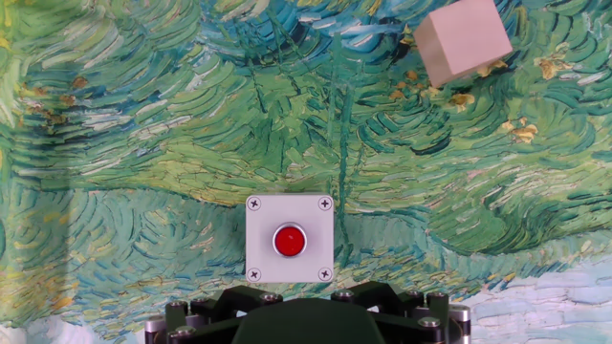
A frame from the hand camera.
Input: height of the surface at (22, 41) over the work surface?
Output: 19 millimeters
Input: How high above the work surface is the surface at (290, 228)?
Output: 88 millimeters
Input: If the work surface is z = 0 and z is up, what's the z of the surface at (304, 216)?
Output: 77 millimeters
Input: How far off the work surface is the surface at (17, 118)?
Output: 26 millimeters
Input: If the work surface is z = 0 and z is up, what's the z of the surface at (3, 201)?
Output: 37 millimeters
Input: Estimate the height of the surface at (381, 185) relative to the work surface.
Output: 0 millimeters
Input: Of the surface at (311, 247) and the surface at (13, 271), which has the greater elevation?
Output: the surface at (311, 247)
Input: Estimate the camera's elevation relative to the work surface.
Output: 442 millimeters
